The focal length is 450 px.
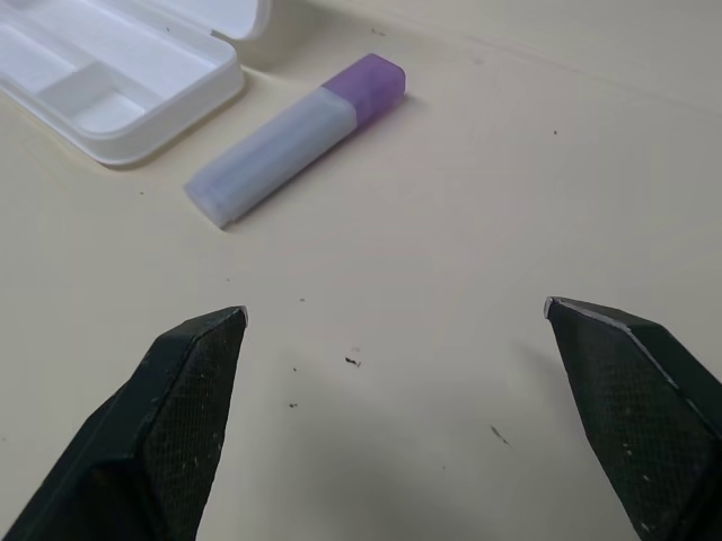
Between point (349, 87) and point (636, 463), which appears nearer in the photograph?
point (636, 463)

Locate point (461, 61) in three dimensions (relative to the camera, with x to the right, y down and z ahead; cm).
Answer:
(5.7, -11.2, 23.6)

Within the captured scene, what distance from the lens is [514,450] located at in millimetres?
104

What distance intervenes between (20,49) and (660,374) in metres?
0.312

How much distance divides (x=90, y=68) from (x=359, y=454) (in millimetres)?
230

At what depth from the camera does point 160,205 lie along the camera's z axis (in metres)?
0.185

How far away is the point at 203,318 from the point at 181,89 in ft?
0.554

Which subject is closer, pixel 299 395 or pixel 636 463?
pixel 636 463

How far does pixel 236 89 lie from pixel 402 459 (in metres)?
0.192

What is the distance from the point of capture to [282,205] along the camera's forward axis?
18.2 centimetres

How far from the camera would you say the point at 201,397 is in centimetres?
7.4

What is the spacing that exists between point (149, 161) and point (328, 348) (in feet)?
0.420

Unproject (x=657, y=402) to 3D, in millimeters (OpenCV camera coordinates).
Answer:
(46, 20, 67)

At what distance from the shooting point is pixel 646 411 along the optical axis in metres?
0.069

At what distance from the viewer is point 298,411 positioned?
11.9cm

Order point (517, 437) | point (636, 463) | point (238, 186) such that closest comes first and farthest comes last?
point (636, 463) → point (517, 437) → point (238, 186)

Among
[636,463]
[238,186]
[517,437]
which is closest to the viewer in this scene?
[636,463]

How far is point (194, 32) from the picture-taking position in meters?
0.226

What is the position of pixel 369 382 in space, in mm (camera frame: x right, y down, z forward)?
(4, 32, 128)

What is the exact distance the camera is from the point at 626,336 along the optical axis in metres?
0.074

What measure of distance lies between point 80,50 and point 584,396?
27.3 cm

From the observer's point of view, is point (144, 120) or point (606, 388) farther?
point (144, 120)

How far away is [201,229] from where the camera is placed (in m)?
0.177
